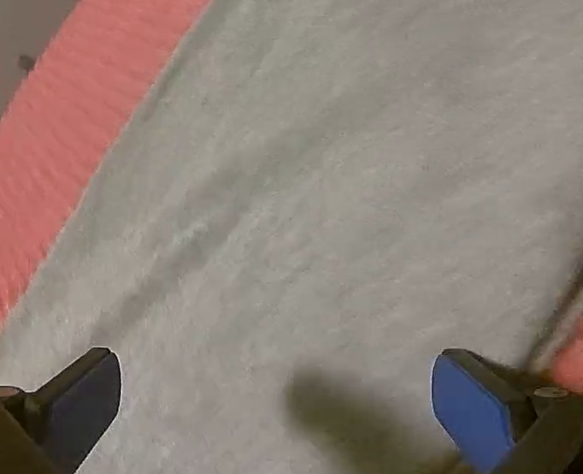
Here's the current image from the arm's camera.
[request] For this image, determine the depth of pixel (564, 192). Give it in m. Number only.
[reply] 0.148
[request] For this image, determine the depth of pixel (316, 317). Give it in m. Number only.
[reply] 0.192
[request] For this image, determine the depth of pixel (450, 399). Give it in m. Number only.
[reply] 0.117
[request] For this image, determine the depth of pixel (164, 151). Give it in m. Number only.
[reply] 0.294
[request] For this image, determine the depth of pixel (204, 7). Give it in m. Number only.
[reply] 0.323
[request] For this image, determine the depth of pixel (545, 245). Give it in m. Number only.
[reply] 0.147
